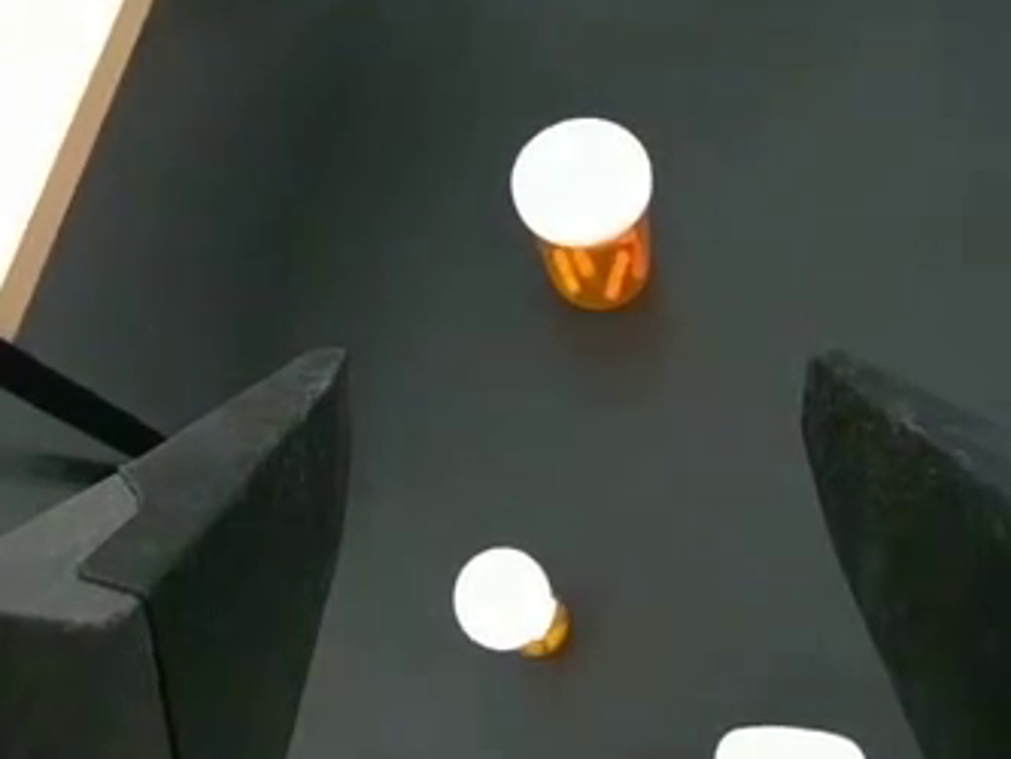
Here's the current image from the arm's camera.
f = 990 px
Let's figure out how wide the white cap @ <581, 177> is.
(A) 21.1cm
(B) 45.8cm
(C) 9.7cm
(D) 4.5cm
D
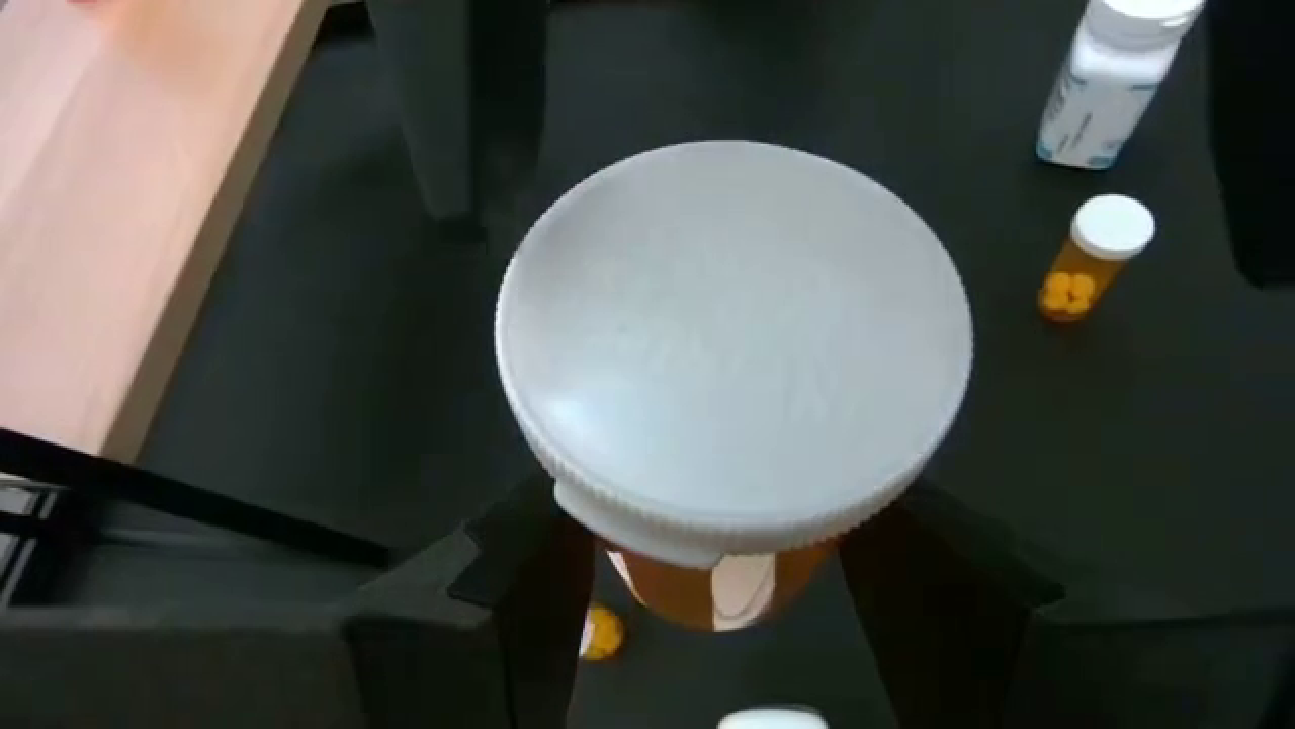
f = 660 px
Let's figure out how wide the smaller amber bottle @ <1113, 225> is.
2.4cm
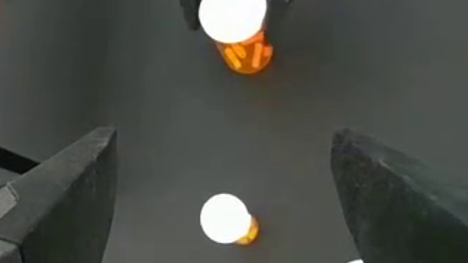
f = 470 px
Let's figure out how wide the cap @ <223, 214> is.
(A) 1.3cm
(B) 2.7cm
B
